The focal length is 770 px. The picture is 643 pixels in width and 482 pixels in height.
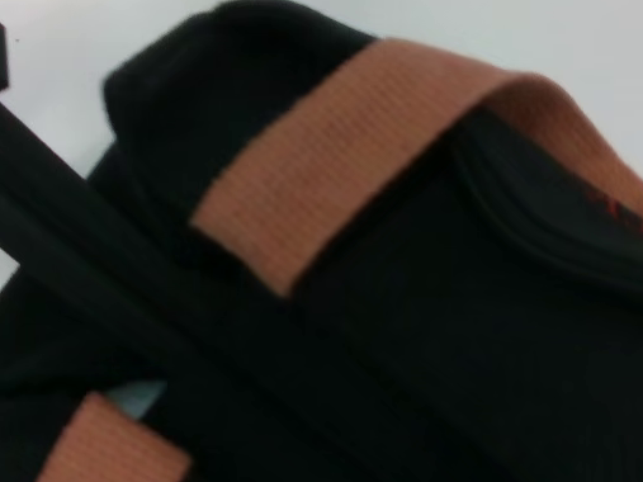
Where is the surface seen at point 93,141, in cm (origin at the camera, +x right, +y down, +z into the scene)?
(-10.2, -4.5, 34.9)

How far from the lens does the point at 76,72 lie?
0.361 m

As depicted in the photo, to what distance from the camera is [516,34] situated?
0.329 m

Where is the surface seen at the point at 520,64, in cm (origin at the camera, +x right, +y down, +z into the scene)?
(8.4, -7.5, 32.5)

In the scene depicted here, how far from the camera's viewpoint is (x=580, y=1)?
32.9 centimetres

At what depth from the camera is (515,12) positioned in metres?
0.332

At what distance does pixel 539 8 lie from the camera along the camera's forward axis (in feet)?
1.086

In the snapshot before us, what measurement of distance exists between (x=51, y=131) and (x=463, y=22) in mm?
190

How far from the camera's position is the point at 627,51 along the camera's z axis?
12.56 inches

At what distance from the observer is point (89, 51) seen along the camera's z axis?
1.191ft

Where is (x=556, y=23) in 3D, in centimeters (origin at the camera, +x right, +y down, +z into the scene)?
(10.0, -9.2, 32.8)

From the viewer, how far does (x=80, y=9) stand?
1.215ft

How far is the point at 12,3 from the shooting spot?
1.240 feet
